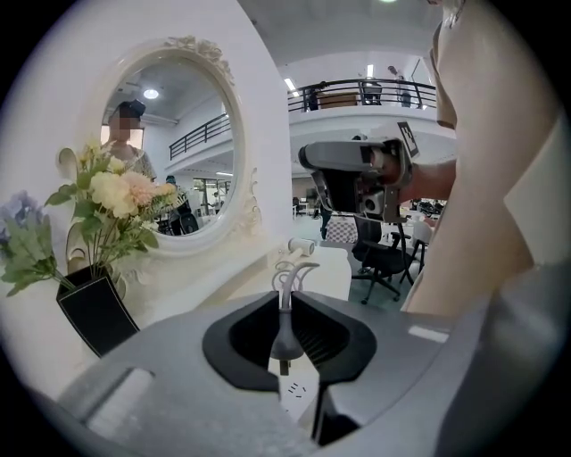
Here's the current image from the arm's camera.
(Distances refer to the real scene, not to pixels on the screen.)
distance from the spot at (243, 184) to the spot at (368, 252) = 143 centimetres
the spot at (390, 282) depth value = 161 centimetres
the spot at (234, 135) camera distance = 49 centimetres
